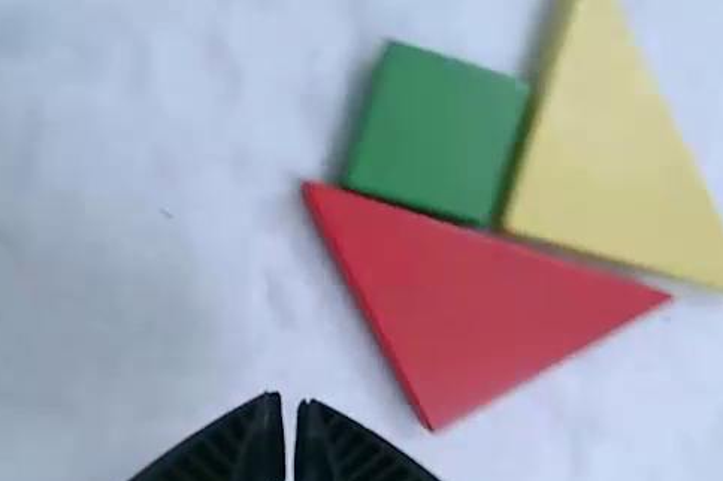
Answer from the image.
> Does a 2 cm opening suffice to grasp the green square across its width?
nope
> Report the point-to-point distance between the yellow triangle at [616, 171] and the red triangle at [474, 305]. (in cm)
4.8 cm
